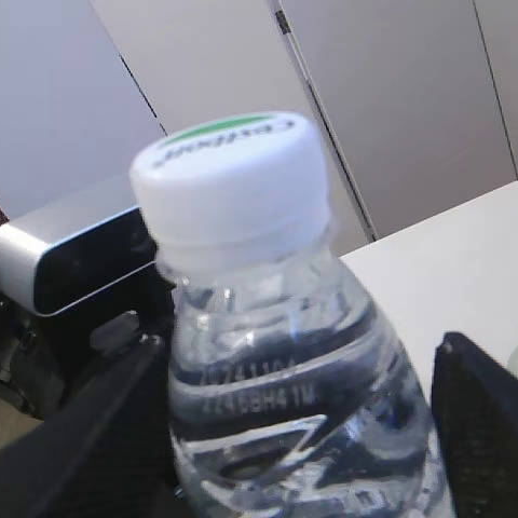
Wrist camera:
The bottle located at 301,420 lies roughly 0.027 m from the fingertips.
